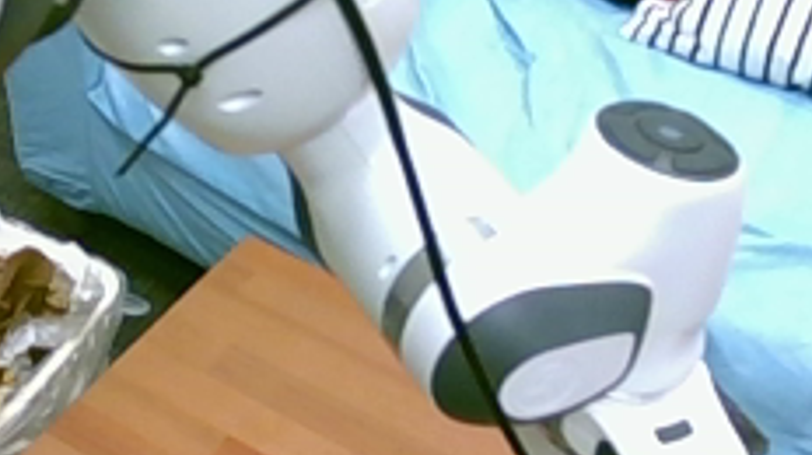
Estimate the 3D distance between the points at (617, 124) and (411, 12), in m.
0.23
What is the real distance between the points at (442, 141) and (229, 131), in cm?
25.4
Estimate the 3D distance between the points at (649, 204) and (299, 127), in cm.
23.4
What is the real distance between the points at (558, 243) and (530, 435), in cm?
22.8
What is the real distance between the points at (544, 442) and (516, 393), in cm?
19.5
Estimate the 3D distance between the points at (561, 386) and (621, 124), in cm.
12.9
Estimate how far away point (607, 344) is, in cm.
65.1
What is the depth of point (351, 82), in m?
0.47
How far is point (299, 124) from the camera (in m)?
0.48
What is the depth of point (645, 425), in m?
0.73
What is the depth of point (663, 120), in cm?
67.9
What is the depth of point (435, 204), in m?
0.69
